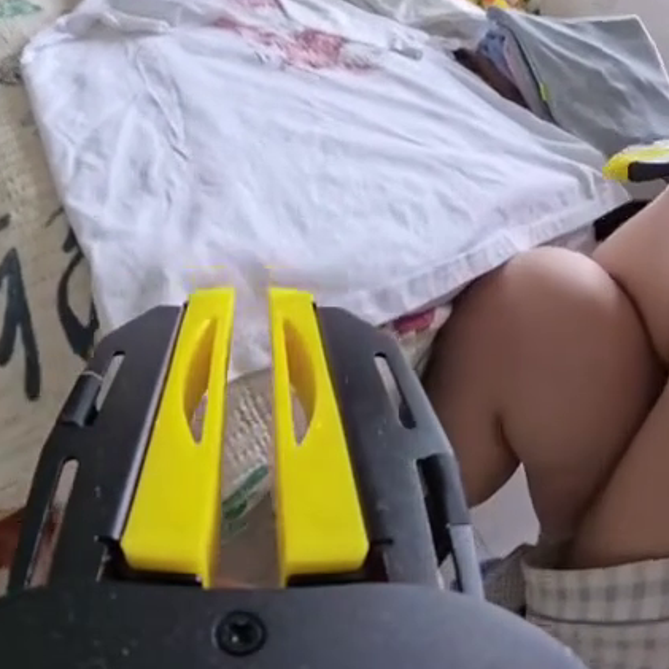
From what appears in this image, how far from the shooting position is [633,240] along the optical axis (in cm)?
38.3

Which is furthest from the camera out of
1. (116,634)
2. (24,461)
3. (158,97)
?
(158,97)

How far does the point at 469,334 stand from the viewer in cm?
39.9

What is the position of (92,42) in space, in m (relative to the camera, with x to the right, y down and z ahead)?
(-0.216, -0.270, 0.311)

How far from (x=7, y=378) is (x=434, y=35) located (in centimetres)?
90.7

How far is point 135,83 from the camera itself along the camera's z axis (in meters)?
0.30

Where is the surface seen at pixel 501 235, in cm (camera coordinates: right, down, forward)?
(15.7, -8.7, 39.7)

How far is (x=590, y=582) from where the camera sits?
322mm

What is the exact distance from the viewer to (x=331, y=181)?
297mm

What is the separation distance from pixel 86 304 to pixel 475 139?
0.45 meters

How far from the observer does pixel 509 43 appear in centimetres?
70.8

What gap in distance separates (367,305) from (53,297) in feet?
0.58

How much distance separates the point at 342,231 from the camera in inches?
10.84

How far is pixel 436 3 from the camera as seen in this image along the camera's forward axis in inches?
29.57

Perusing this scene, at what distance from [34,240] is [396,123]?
0.34 metres

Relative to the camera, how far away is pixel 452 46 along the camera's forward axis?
2.438 ft

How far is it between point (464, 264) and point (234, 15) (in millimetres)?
411

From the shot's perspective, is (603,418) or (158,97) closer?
(158,97)

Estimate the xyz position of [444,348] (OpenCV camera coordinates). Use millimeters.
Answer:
(103, 14, 417)

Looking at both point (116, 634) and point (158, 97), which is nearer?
point (116, 634)

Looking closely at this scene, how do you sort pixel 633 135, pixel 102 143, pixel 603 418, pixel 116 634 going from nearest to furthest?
pixel 116 634 < pixel 102 143 < pixel 603 418 < pixel 633 135

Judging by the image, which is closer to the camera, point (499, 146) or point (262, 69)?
point (262, 69)

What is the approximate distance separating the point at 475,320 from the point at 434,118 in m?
0.23
